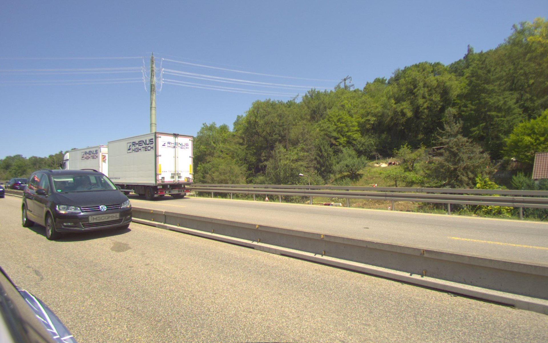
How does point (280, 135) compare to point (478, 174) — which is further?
point (280, 135)

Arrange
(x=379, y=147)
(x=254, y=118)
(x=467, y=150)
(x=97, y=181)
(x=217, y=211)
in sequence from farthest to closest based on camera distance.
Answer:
(x=254, y=118) → (x=379, y=147) → (x=467, y=150) → (x=217, y=211) → (x=97, y=181)

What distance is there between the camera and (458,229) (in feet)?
24.1

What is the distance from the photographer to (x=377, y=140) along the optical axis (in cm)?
6880

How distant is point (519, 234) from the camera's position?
6.63 meters

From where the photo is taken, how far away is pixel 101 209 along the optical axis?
25.4ft

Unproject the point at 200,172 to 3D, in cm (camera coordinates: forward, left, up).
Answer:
(1775, 432, -10)

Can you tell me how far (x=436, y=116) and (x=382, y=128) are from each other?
12140 millimetres

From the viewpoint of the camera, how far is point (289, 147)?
65898mm

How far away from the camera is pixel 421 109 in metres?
61.0

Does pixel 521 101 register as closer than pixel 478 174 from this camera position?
No

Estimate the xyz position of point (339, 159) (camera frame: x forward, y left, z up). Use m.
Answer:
(65.90, -16.14, 2.58)

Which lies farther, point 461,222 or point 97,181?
point 97,181

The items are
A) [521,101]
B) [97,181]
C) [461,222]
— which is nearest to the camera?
[461,222]

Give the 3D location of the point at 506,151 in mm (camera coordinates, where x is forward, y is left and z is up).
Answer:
(40731, -33879, 2657)

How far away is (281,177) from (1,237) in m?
54.7

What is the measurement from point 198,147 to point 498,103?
48710 millimetres

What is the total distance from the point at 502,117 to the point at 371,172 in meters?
23.7

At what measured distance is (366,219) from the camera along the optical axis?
9018 mm

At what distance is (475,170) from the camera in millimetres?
28525

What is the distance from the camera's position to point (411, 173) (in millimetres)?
48471

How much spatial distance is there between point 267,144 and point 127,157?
5993cm

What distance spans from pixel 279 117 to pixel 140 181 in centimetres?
5967
